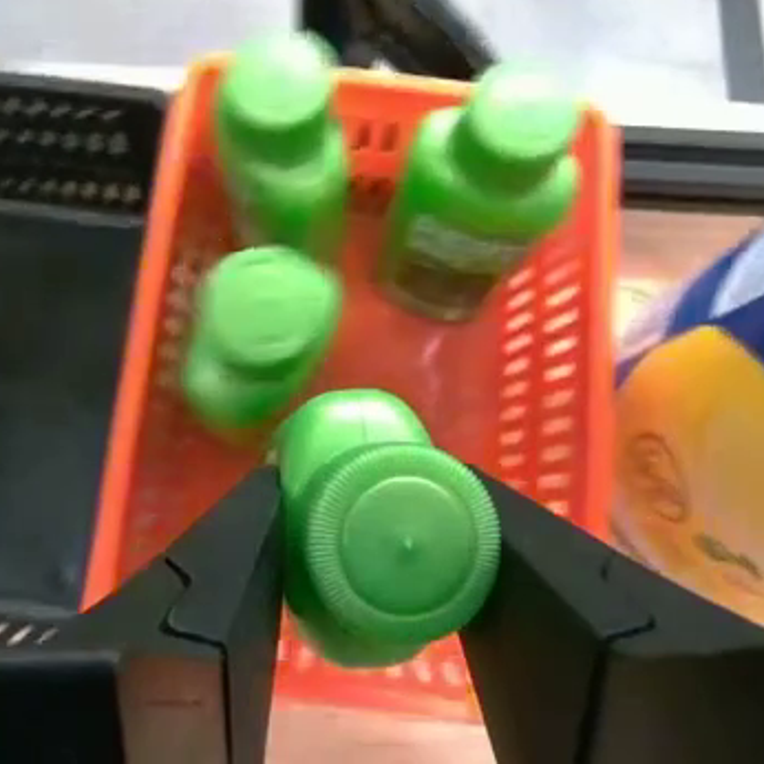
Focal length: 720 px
Seen through the front of a slide of this image, which side holds the orange bin at pixel (502, 378), right or left? Answer: Right.
Would the part of the orange bin at pixel (502, 378) be in the half of this photo touching the neighbouring image if the neighbour went on the right? Answer: Yes.
